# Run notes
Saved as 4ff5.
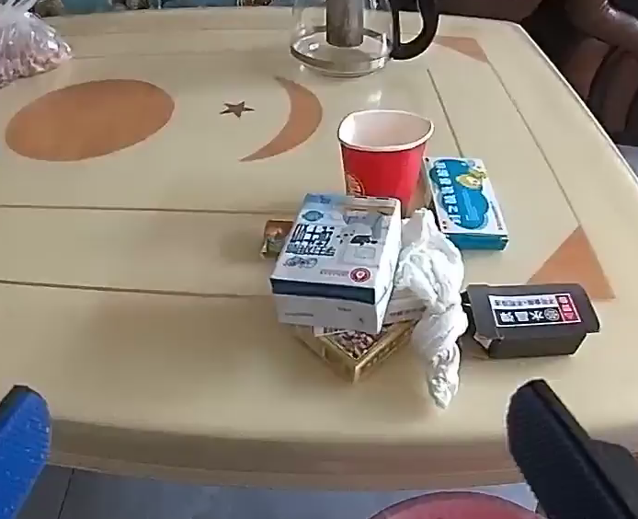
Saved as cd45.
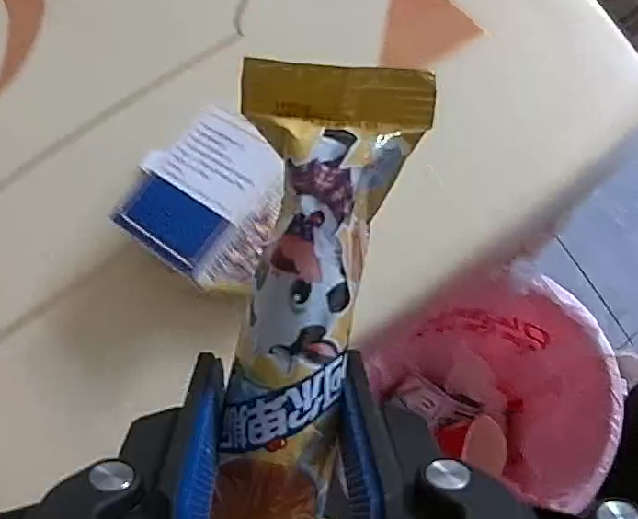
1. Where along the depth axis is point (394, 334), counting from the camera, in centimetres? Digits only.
31.0
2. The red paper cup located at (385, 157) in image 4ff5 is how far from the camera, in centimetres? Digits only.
42.8
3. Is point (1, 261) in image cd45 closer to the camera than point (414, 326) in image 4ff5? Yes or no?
Yes
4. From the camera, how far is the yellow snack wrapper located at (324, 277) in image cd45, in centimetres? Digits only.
10.1
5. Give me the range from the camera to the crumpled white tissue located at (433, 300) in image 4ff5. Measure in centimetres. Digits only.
35.7
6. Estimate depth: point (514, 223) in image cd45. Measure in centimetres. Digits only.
31.3
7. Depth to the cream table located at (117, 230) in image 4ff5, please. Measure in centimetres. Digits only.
47.0
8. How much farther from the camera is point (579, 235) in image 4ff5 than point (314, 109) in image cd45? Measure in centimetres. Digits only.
38.4
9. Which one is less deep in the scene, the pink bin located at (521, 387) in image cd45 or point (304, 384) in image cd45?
point (304, 384) in image cd45
